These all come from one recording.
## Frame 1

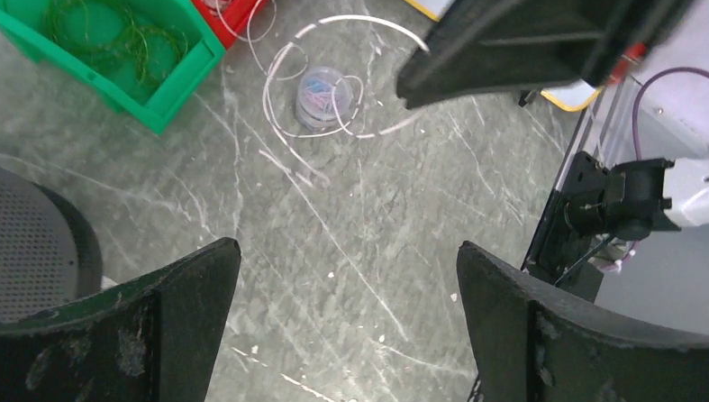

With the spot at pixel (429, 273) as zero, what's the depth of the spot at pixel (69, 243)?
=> -0.159 meters
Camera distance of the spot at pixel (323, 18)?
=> 0.506 meters
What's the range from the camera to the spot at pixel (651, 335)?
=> 0.062 meters
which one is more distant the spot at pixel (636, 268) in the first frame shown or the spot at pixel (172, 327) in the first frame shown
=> the spot at pixel (636, 268) in the first frame shown
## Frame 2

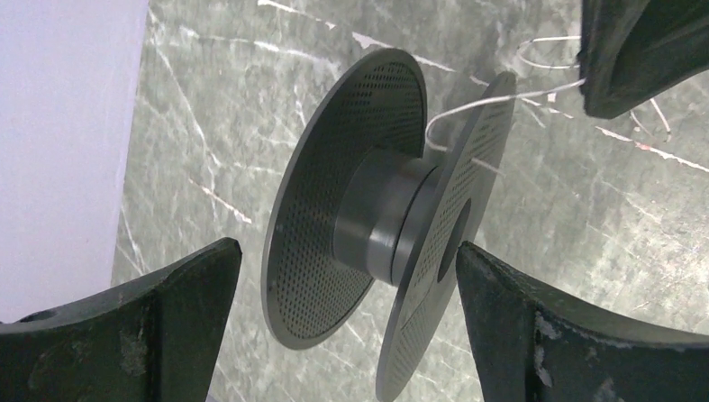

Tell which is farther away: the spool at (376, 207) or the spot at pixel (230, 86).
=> the spot at pixel (230, 86)
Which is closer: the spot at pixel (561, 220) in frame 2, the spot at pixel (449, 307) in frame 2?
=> the spot at pixel (561, 220) in frame 2
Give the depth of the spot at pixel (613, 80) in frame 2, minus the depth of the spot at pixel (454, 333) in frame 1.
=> -0.370 meters
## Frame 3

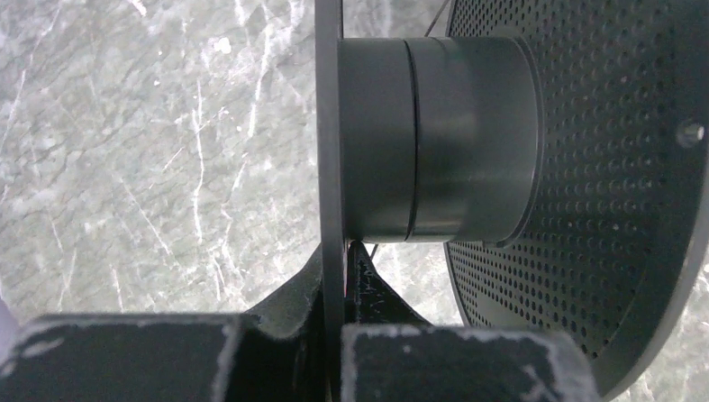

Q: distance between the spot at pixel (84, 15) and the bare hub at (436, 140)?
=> 0.324 meters
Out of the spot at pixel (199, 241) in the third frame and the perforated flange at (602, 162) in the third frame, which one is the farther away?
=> the spot at pixel (199, 241) in the third frame
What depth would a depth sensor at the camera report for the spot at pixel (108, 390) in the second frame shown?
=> 0.074 meters
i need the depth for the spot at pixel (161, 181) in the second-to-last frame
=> 0.505 meters
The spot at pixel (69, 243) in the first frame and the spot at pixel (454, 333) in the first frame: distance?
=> 0.412 meters
